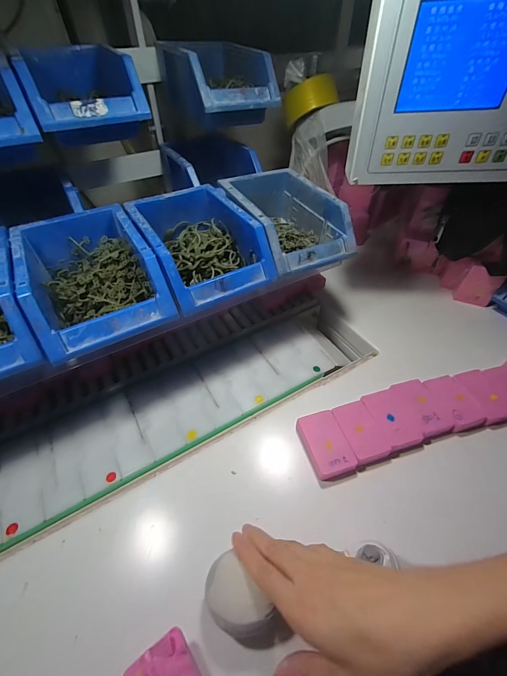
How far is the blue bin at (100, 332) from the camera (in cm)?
32.9
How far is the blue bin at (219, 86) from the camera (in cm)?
45.6
